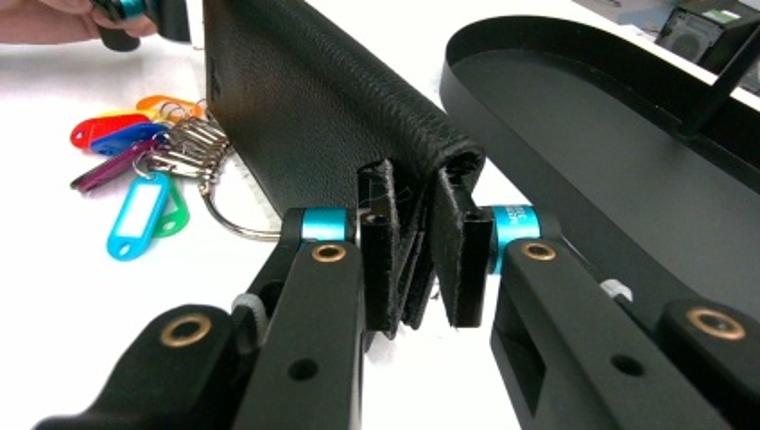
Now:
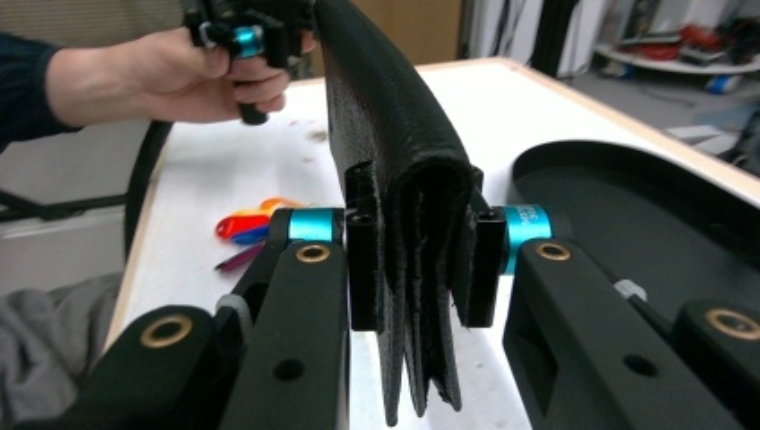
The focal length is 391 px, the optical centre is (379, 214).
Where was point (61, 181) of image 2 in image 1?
out of view
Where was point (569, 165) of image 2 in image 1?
[508, 48]
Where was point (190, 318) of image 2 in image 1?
on the gripper
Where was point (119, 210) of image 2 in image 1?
out of view
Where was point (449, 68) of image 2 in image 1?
out of view
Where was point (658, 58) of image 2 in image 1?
out of view
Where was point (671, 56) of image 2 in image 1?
out of view
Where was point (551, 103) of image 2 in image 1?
out of view
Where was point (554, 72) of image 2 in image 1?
out of view
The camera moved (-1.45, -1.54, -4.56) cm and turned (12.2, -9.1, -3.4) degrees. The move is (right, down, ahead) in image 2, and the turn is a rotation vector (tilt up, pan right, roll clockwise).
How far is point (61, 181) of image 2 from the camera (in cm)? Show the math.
Match in image 1: out of view, so can't triangulate
Depth by eye: about 161.4 cm
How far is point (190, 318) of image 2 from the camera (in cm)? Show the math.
Match in image 1: it moves with the camera, so can't triangulate
Depth by eye: about 6.0 cm
